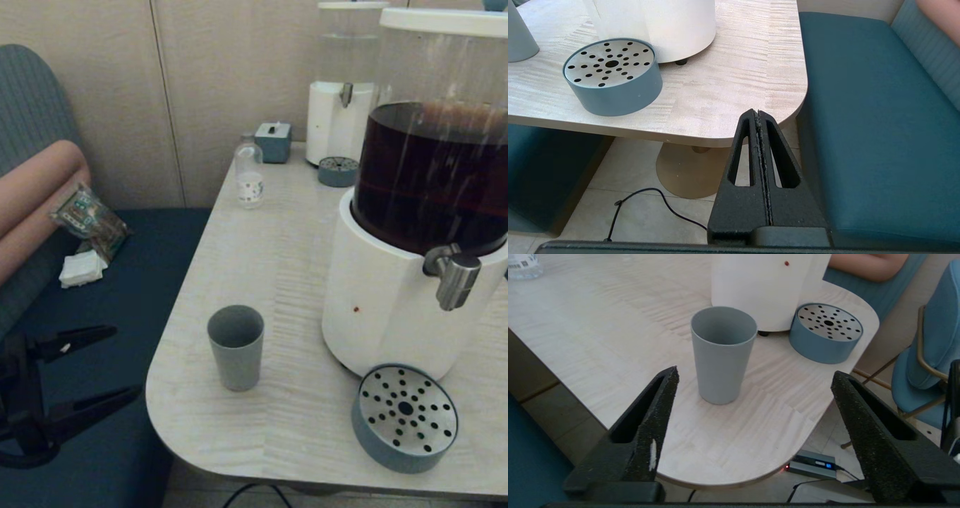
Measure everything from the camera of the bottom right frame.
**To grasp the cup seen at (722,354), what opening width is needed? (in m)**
0.067

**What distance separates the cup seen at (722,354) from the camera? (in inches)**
10.1

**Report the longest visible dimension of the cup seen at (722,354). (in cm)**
13.2

